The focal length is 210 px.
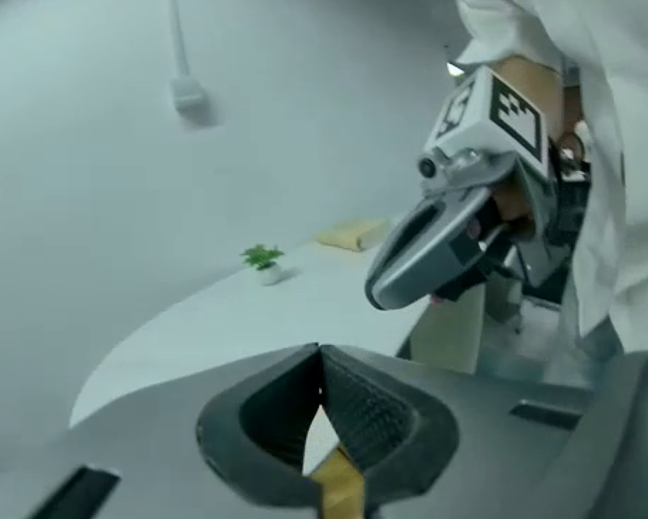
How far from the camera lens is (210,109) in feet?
1.770

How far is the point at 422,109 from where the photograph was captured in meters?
1.090

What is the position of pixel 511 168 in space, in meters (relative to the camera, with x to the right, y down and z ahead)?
(0.107, -0.048, 0.093)

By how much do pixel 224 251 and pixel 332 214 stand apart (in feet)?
1.443

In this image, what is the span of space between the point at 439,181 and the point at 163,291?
75.1 centimetres

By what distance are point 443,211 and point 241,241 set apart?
0.658 m

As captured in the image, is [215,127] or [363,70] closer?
[215,127]

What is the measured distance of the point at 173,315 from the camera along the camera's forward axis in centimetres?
48.1

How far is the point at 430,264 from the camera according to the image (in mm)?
127

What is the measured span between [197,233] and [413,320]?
2.069ft

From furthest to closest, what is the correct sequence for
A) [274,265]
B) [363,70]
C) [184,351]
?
[363,70]
[274,265]
[184,351]

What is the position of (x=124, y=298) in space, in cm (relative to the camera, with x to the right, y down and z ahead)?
(-61.1, 13.7, 51.7)

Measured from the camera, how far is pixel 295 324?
0.362m

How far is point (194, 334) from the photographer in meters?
0.390

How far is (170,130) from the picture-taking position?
49.4 centimetres

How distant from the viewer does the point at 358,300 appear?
382mm

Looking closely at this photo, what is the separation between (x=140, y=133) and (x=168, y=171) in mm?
153

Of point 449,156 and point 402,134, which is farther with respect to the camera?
point 402,134

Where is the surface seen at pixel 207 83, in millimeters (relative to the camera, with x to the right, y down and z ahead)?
(-382, -569, 510)

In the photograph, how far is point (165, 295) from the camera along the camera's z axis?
0.586 metres

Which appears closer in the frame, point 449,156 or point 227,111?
point 449,156

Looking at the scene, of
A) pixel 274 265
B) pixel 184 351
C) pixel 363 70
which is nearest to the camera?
pixel 184 351

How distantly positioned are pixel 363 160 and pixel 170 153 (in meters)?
0.767
